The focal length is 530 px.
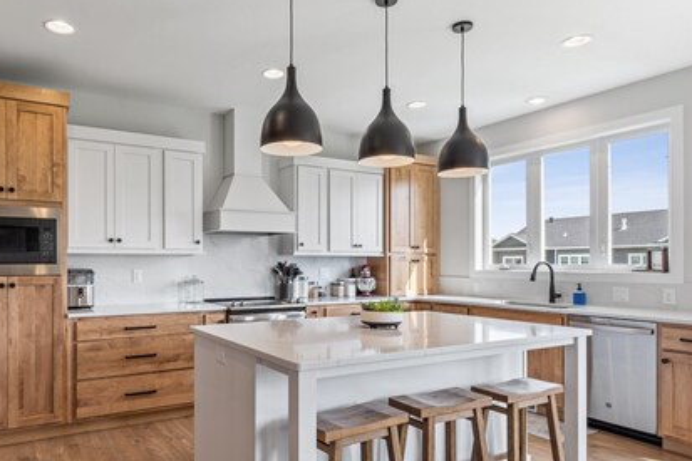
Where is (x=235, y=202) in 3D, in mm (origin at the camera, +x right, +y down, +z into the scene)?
(-1002, -253, 4715)

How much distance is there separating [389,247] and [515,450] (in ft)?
11.0

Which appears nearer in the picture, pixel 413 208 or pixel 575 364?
pixel 575 364

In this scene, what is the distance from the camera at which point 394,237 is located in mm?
5855

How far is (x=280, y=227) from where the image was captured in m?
4.96

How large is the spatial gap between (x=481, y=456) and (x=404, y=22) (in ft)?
7.93

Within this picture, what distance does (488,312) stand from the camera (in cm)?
485

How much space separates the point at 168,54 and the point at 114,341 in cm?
209

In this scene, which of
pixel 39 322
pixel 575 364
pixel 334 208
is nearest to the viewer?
pixel 575 364

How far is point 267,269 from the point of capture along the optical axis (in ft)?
17.4

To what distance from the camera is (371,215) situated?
226 inches

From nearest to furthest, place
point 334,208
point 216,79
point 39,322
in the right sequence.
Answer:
point 39,322 < point 216,79 < point 334,208

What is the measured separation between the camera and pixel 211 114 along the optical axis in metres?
5.06

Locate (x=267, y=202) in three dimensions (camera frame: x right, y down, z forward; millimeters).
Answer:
(-748, -264, 4945)

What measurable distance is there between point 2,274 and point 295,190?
267 centimetres

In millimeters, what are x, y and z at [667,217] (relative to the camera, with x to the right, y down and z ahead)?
(2417, -92, 4299)

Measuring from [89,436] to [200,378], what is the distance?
1.55 m

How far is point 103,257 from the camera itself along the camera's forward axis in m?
4.37

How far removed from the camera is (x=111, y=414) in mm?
3735

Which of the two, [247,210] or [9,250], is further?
[247,210]

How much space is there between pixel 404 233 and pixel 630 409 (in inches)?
108

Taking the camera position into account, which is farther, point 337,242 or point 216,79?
point 337,242

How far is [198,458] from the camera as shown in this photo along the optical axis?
277cm
